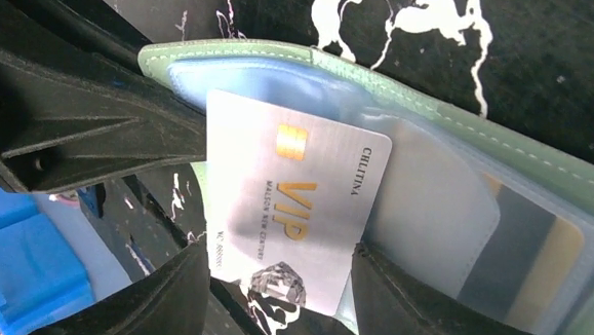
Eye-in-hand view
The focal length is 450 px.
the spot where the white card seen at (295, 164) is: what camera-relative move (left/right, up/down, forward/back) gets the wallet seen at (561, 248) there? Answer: 5.8 cm left / 2.1 cm up / 3.9 cm forward
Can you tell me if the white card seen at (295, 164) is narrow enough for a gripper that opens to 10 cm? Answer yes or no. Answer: Yes
